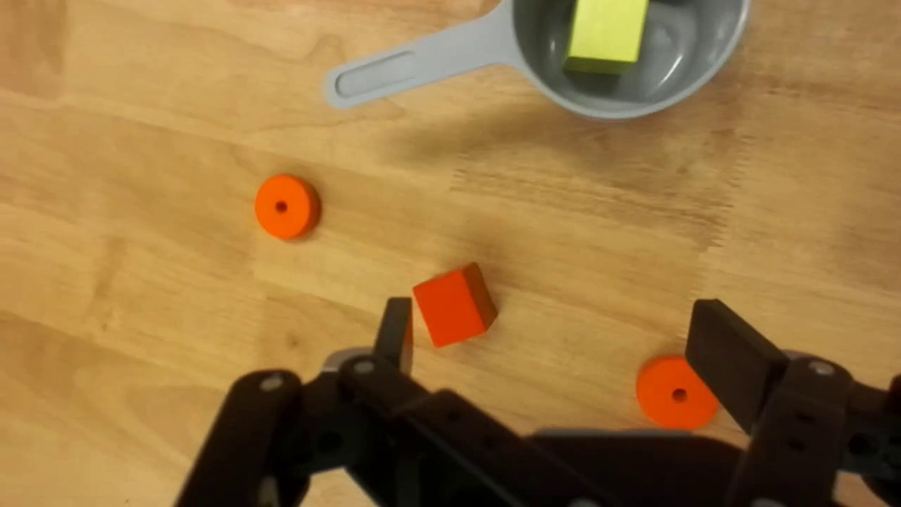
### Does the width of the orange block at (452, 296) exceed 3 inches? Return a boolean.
False

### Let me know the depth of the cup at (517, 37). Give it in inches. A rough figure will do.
8 inches

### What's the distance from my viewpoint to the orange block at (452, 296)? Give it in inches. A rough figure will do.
10 inches

